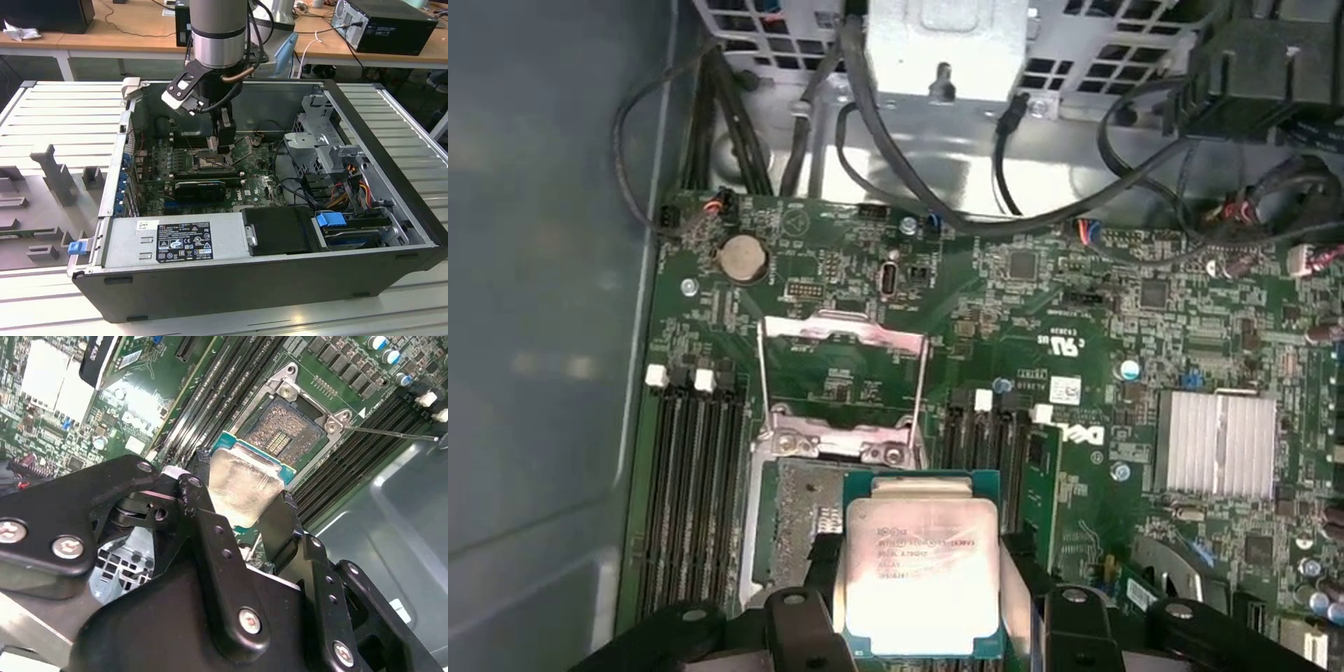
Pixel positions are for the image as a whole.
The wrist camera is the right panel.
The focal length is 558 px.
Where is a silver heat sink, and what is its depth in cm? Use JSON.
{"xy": [1217, 445], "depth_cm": 22.6}
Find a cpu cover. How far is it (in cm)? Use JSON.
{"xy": [840, 379], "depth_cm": 24.2}
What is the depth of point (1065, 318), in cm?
24.2
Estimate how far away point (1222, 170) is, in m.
0.251
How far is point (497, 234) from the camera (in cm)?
14.9
